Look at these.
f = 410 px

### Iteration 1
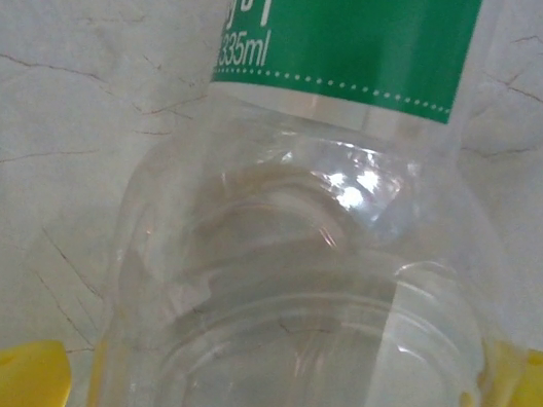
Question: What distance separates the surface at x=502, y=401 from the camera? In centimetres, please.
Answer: 7.8 cm

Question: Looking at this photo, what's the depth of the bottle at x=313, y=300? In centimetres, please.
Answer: 10.3 cm

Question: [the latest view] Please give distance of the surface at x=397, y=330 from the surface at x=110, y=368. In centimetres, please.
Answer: 7.6 cm


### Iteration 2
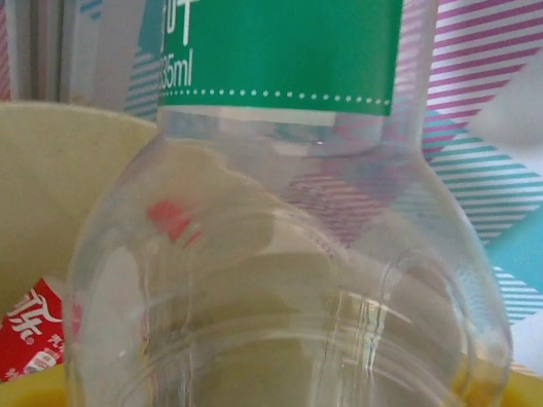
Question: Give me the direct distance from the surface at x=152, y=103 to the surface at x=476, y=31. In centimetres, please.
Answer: 27.2 cm


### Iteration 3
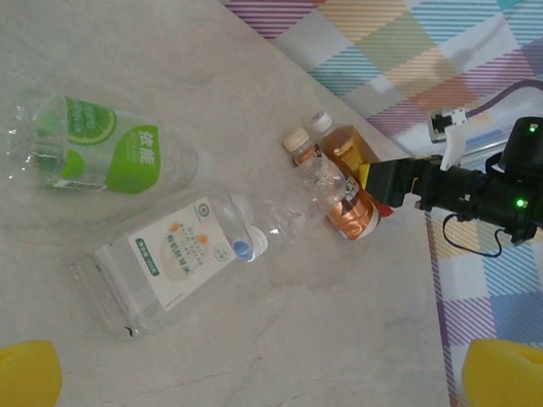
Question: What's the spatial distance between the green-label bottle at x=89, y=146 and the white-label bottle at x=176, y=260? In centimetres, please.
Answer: 10.2 cm

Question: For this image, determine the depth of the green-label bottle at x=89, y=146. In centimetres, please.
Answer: 26.8 cm


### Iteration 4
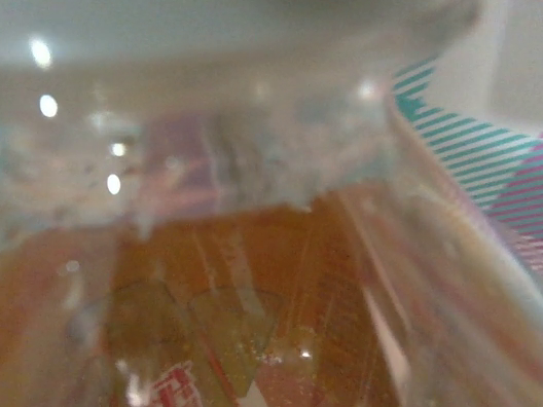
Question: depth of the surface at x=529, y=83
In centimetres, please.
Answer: 27.9 cm

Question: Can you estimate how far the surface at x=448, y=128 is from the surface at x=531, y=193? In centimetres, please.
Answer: 8.4 cm

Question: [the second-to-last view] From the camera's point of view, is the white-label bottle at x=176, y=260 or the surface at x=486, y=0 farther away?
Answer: the surface at x=486, y=0

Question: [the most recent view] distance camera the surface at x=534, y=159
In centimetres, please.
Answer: 30.9 cm

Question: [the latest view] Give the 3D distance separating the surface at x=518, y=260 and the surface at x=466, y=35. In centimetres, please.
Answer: 21.0 cm

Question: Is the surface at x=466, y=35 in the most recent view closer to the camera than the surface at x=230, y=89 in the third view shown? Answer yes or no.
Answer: yes

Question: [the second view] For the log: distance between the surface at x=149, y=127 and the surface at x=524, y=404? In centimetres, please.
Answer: 21.0 cm

